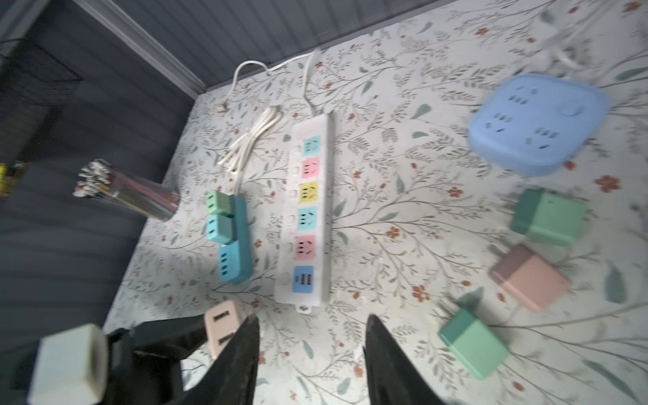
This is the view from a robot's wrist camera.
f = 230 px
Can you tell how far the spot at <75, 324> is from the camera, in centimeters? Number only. 57.8
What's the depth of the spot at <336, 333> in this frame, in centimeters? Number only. 30.4
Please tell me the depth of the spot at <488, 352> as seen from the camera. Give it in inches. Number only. 8.2
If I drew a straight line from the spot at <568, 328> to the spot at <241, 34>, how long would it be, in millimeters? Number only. 767
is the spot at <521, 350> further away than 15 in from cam No.
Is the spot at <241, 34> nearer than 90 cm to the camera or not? Yes.
